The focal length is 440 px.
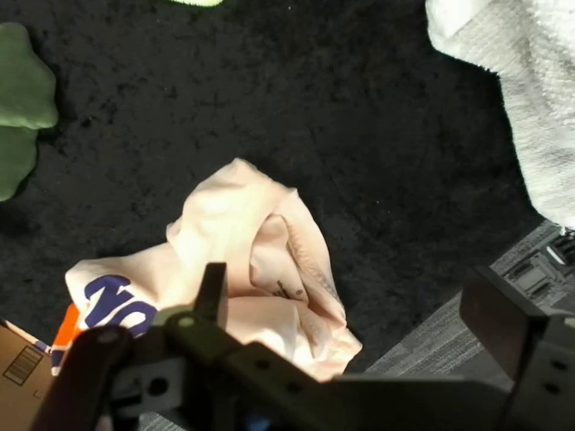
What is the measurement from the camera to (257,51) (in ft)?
0.920

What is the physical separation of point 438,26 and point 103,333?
0.809 feet

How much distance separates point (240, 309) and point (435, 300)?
6.34 inches

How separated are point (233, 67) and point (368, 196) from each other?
12.8 centimetres

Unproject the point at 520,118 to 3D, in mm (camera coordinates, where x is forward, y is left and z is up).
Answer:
(287, -147, 61)

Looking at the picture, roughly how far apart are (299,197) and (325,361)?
0.424ft

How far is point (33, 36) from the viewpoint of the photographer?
28.1 cm

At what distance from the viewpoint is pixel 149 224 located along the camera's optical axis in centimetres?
33.2

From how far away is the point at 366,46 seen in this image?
0.278 meters

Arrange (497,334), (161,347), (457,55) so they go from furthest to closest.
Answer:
(457,55)
(497,334)
(161,347)

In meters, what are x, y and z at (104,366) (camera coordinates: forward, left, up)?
(0.093, 0.040, -0.033)

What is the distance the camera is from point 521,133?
291 mm

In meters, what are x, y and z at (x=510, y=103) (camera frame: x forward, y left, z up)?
(0.284, -0.139, 0.070)

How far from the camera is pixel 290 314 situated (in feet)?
0.936

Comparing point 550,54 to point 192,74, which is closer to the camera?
point 550,54

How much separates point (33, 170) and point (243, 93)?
6.64 inches

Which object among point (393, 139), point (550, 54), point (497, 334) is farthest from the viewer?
point (393, 139)

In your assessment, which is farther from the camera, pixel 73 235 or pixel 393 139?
pixel 73 235

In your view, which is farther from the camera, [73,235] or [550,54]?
[73,235]

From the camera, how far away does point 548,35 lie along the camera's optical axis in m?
0.215

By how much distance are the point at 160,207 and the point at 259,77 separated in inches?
4.75

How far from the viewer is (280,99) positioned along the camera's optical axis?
0.293m

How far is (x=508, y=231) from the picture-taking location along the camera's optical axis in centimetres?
32.5
